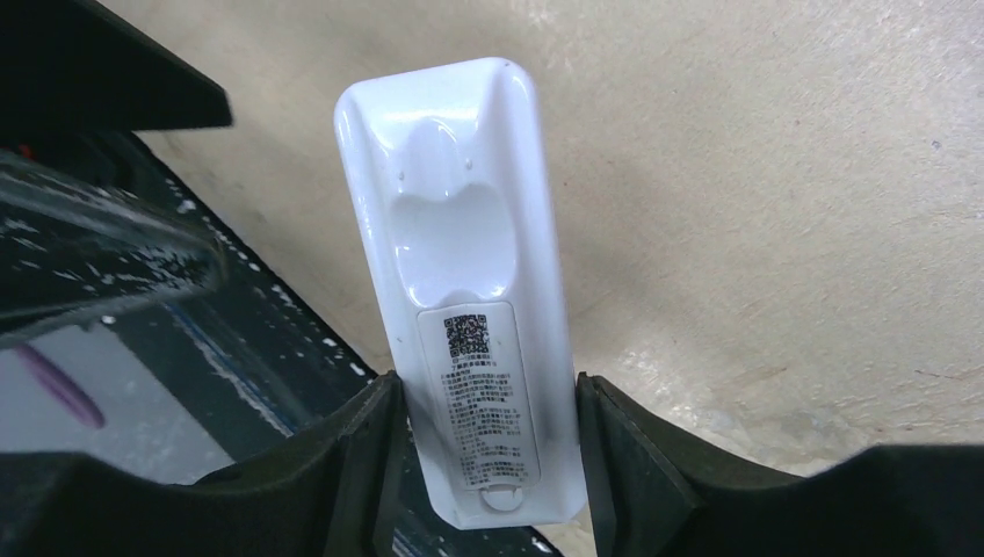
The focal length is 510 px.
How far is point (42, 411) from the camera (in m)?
0.345
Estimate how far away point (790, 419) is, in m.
0.198
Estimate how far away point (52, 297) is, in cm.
9.6
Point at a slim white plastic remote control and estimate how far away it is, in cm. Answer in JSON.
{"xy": [458, 267], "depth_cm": 12.0}
